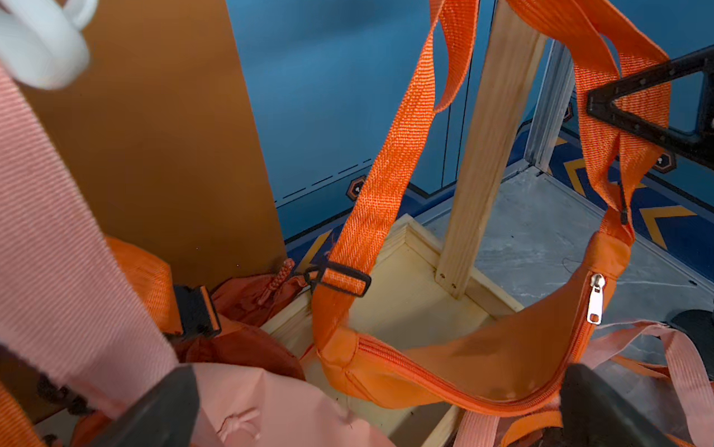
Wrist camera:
Measured from the camera, the spot at pixel (172, 6) is 32.9 cm away.
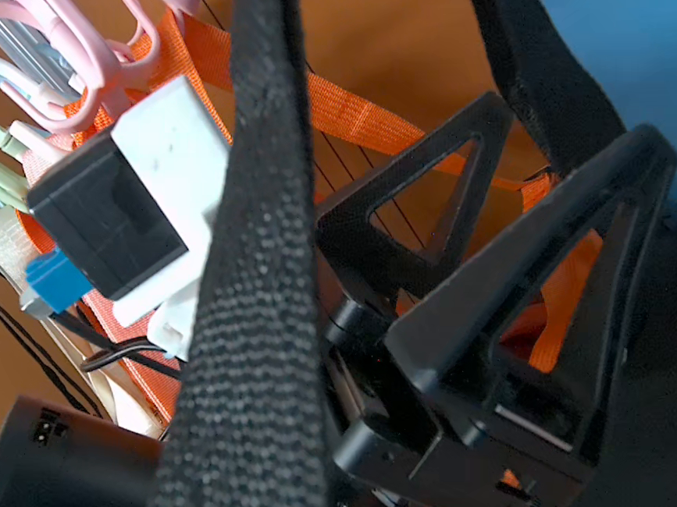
Measured from the camera, the spot at pixel (422, 341) is 11.4 cm away.
